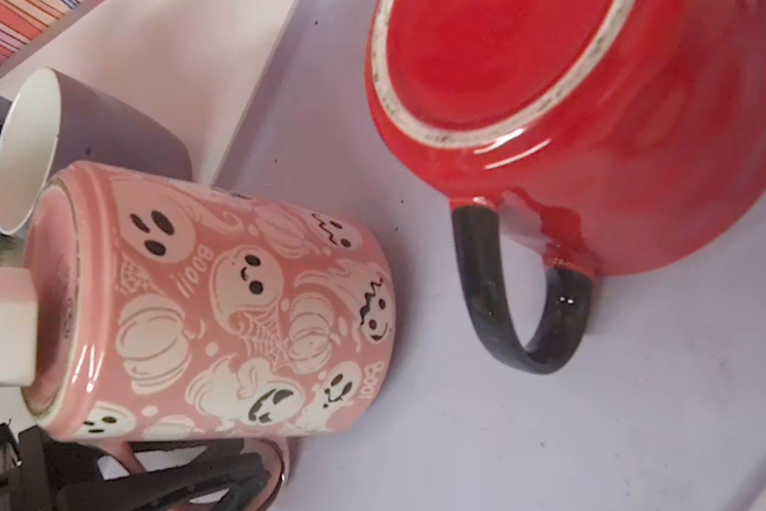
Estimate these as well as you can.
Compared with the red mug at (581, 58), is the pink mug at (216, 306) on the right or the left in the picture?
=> Left
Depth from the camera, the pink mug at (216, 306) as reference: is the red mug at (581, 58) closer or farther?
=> Closer
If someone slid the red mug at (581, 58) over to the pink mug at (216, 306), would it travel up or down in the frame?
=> Down
